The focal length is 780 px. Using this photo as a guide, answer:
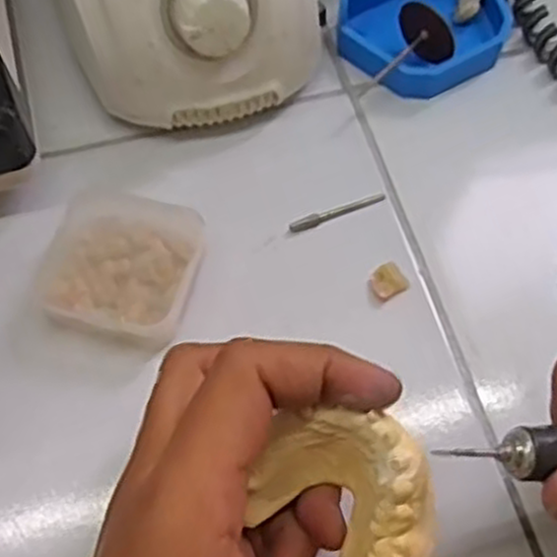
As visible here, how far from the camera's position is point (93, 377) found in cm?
30.8

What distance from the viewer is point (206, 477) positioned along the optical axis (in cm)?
20.2

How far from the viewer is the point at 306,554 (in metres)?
0.243

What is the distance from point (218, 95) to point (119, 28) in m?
0.047

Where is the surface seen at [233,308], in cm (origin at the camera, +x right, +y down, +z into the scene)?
(-1.8, 1.2, 31.2)

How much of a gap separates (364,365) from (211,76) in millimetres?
154

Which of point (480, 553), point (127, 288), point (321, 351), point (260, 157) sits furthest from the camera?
point (260, 157)

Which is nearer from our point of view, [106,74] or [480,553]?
[480,553]

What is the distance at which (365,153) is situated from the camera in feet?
1.138

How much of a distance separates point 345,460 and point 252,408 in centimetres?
4.7

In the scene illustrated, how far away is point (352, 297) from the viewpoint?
0.316 meters

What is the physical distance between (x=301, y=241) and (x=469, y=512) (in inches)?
5.02

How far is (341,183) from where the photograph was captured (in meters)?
0.337

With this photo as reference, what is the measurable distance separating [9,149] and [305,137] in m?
0.125

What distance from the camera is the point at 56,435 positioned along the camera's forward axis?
0.306 meters

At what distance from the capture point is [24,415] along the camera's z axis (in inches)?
12.02

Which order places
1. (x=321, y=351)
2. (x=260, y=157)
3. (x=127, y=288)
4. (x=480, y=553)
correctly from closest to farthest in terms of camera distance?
(x=321, y=351), (x=480, y=553), (x=127, y=288), (x=260, y=157)

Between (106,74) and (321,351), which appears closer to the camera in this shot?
(321,351)

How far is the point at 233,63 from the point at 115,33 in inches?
1.86

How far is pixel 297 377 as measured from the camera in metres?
0.221

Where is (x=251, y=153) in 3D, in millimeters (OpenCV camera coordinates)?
(-12, -54, 346)

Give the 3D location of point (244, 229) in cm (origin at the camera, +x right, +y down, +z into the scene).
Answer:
(-1.4, -2.0, 32.8)

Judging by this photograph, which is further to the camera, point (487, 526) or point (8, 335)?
point (8, 335)
